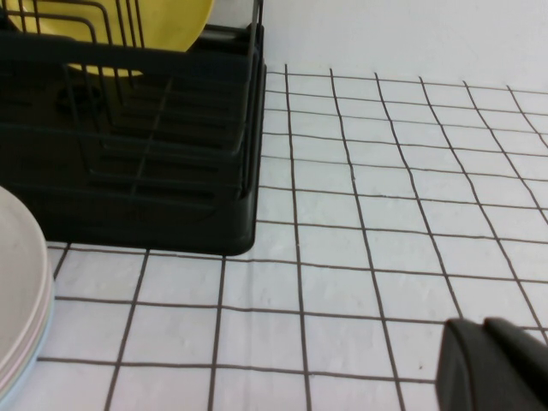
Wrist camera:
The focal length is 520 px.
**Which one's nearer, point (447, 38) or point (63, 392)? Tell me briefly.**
Point (63, 392) is closer to the camera.

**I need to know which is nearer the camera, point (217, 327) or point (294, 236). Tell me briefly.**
Point (217, 327) is closer to the camera.

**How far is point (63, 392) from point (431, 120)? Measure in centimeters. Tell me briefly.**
It's about 43.1 centimeters.

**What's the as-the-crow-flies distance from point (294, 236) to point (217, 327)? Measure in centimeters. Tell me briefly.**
The distance is about 9.9 centimeters.

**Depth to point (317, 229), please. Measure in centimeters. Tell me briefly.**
Approximately 39.6 centimeters.

